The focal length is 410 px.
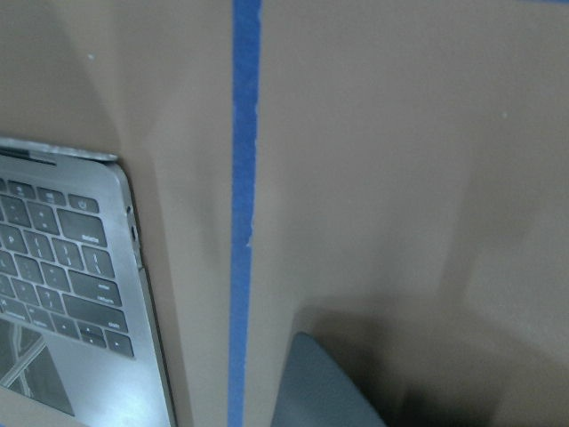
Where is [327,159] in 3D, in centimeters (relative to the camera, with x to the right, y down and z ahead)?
(1.5, -1.8, 14.5)

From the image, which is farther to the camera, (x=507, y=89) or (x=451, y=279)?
(x=451, y=279)

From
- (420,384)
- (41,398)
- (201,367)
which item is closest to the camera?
(420,384)

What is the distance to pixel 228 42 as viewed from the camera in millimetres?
137

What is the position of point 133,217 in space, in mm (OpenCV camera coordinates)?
(-68, 2, 186)

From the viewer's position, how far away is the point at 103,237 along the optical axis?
19.3 centimetres

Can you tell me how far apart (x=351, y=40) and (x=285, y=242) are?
8.1cm

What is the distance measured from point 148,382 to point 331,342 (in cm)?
12.0

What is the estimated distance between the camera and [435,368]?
172 millimetres

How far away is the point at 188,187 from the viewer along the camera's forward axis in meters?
0.172

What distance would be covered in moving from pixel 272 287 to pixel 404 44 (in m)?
0.112

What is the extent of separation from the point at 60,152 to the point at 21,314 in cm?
13.1

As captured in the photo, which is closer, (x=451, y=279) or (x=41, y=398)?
(x=451, y=279)

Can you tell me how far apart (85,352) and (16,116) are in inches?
5.59

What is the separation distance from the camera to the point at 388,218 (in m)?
0.147

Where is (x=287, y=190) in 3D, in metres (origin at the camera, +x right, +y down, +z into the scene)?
(0.001, -0.008, 0.157)

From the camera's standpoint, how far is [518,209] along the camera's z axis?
13.0 cm

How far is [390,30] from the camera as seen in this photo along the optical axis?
0.390ft

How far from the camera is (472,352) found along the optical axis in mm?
162

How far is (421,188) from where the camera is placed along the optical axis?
0.452 feet

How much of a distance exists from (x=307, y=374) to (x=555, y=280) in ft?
0.333

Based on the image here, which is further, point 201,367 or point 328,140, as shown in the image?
point 201,367

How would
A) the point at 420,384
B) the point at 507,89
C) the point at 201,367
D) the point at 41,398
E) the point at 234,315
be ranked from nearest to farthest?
the point at 507,89
the point at 420,384
the point at 234,315
the point at 201,367
the point at 41,398
